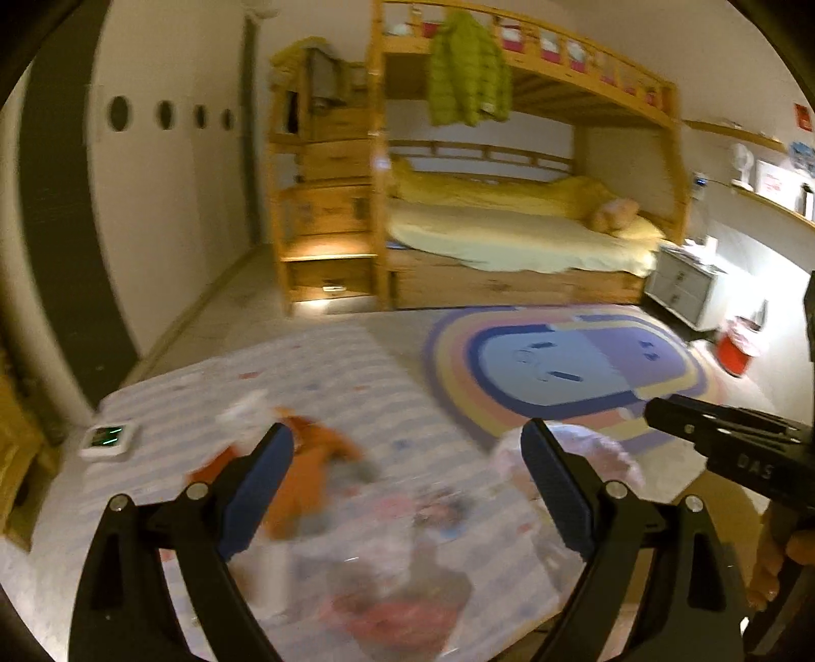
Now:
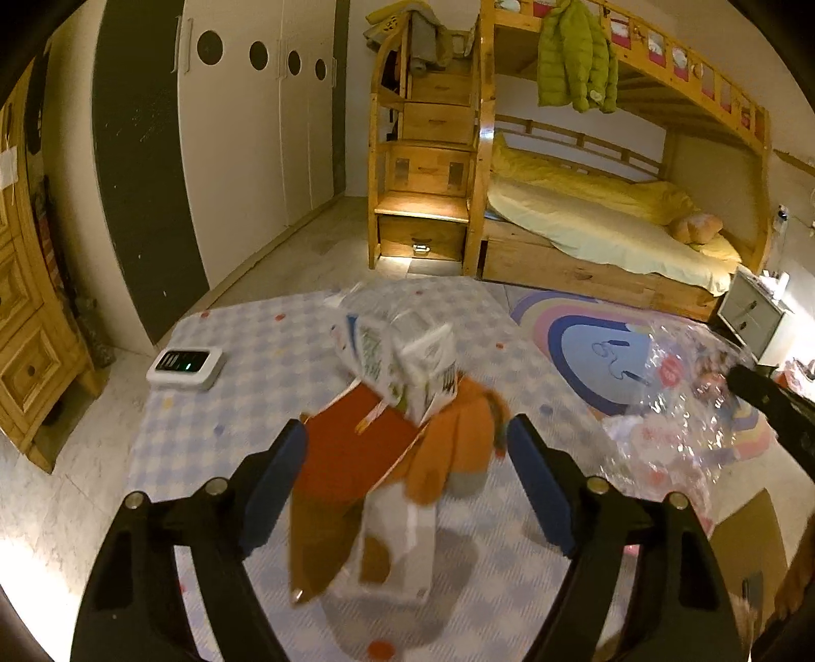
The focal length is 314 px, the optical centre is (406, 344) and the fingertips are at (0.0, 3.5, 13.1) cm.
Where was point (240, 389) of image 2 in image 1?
[149, 456]
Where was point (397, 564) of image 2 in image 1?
[265, 592]
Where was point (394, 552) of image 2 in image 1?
[265, 583]
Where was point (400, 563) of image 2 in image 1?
[266, 591]
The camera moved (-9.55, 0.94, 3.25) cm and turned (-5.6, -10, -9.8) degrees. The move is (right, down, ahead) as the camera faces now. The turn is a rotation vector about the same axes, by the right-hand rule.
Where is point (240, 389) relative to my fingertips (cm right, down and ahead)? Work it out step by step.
Same point in image 1: (149, 456)
Lens distortion: too large to triangulate
Depth ≈ 27.3 cm
Right of the camera ≈ -16.1 cm
Down from the camera ≈ 4.4 cm
Offset = (right, down, depth) - fingertips = (-16.1, 4.4, 27.3) - (0.0, 3.5, 13.1) = (-16.1, 0.9, 14.2) cm
Between the fingers? no
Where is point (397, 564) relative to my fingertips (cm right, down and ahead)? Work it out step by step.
Same point in image 1: (265, 592)
Lens distortion: too large to triangulate
Depth ≈ 14.9 cm
Right of the camera ≈ -0.5 cm
Down from the camera ≈ 12.8 cm
Offset = (right, down, depth) - fingertips = (-0.5, 12.8, 14.9) - (0.0, 3.5, 13.1) = (-0.5, 9.3, 1.8) cm
Between the fingers? no
